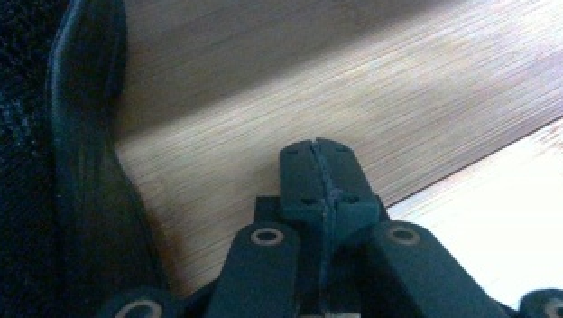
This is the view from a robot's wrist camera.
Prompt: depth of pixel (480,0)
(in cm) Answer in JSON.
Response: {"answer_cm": 15.0}

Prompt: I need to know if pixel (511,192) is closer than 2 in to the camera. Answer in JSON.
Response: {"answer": false}

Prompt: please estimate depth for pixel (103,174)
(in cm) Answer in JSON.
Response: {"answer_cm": 9.3}

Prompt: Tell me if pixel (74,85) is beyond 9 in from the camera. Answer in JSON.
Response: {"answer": false}

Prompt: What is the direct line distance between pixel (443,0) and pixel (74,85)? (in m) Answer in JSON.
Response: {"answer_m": 0.133}

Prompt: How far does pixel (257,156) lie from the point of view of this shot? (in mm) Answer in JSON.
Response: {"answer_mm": 124}

